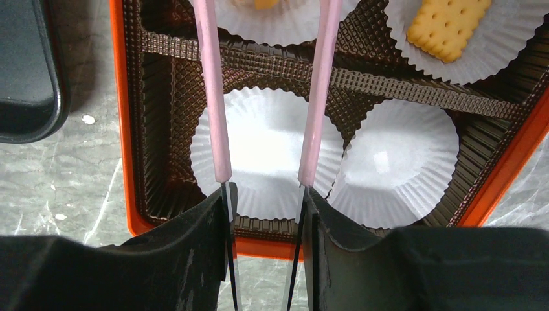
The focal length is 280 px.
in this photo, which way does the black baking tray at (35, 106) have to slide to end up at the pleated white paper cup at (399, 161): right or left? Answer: right
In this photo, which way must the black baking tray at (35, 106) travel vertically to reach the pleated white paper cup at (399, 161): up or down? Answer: down
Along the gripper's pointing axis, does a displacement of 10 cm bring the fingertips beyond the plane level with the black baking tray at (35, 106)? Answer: Yes
